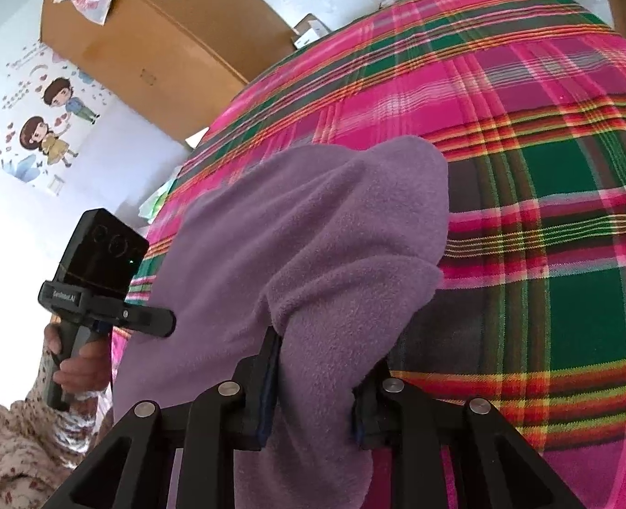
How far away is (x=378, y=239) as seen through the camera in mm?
100

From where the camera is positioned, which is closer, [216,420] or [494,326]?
[216,420]

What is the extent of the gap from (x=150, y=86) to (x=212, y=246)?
1.514m

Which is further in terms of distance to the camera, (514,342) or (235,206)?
(235,206)

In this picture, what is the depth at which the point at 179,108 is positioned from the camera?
1.259 meters

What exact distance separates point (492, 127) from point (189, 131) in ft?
5.516

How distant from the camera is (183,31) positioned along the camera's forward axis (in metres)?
0.784

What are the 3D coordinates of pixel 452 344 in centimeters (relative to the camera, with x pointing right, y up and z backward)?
(5.7, -3.6, -10.1)

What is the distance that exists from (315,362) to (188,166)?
0.572m

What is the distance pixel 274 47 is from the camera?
3.675 feet

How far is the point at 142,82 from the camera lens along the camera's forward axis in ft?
3.593

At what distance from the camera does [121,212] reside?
1389mm

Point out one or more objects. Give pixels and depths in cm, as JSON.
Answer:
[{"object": "fleece", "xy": [315, 257], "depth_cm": 10.7}]

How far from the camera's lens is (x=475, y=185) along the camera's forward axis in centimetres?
12.6

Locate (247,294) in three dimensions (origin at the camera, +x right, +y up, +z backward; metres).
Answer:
(-0.031, -0.019, -0.132)

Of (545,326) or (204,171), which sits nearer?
(545,326)

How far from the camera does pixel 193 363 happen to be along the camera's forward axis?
0.442 ft

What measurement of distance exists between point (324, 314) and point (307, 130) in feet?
0.741
